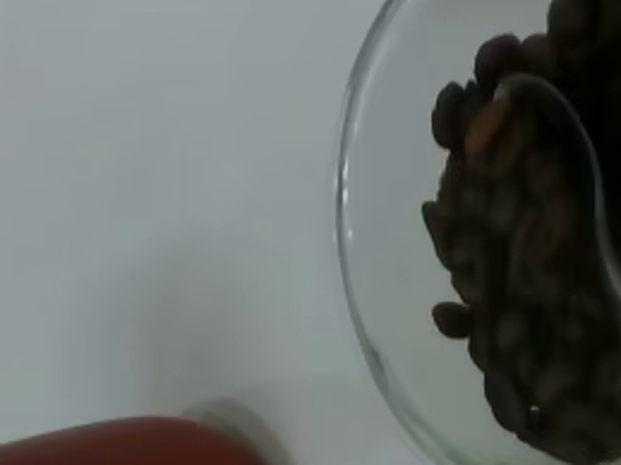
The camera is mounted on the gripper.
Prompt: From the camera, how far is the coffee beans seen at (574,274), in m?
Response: 0.222

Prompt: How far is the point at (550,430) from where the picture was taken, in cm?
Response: 22.6

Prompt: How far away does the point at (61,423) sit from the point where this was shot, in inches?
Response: 19.5

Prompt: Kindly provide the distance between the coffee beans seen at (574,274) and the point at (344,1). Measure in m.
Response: 0.161

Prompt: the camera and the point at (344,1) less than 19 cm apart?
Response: No.

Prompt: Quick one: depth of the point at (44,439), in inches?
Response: 15.1

